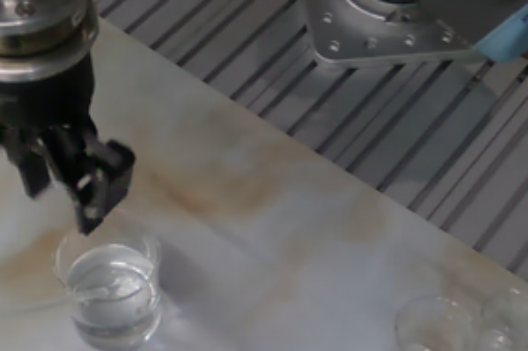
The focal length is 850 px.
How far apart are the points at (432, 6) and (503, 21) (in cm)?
8.9
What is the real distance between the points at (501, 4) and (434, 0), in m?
0.084
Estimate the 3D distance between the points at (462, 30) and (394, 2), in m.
0.112
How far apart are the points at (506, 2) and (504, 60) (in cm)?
7.1
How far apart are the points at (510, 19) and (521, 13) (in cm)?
1.2
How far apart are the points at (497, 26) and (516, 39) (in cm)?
2.3
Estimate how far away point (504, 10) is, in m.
0.858
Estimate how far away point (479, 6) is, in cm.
86.9
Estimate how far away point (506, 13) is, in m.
0.859
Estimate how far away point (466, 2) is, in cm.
87.8
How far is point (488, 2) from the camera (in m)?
0.858
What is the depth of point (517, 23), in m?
0.854
